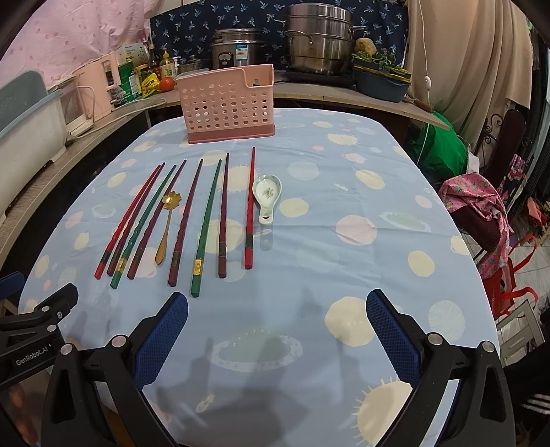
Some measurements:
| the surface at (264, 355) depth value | 150 mm. |
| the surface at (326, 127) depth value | 458 mm. |
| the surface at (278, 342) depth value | 157 mm. |
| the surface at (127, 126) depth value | 564 mm. |
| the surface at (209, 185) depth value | 307 mm. |
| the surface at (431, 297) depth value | 171 mm. |
